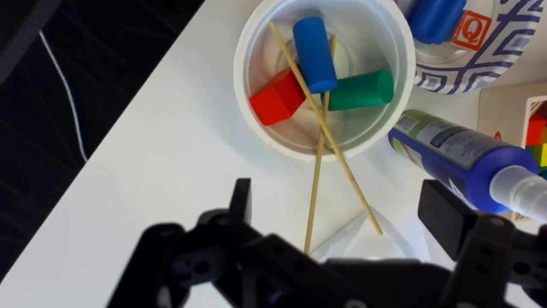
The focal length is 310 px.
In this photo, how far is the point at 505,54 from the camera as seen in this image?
1.047 ft

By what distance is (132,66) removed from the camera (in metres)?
1.02

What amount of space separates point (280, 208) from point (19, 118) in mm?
1093

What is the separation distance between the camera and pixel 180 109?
321mm

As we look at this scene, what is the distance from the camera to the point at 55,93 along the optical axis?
102.2 cm

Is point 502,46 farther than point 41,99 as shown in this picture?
No

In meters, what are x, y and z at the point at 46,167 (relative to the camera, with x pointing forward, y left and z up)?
(1.085, 0.794, -0.042)

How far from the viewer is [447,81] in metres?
0.31

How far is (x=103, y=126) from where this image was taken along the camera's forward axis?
106.5cm

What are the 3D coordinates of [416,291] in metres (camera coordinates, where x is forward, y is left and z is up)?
(0.084, -0.038, -0.037)

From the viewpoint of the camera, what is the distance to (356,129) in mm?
310

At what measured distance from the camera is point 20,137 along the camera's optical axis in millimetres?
1048

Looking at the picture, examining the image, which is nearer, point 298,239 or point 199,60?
point 199,60

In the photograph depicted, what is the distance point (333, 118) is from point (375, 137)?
0.178 feet

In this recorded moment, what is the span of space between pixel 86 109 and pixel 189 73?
91.6 cm

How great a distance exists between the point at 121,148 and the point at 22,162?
1.03 meters

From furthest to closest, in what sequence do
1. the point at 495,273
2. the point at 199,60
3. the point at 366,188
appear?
the point at 366,188 → the point at 199,60 → the point at 495,273

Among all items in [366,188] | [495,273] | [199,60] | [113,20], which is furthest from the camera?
[113,20]

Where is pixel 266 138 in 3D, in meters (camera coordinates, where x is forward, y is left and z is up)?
(0.279, 0.009, 0.014)

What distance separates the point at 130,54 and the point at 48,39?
0.25m

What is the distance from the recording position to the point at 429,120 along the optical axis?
0.30 m

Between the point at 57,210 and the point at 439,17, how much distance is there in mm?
443
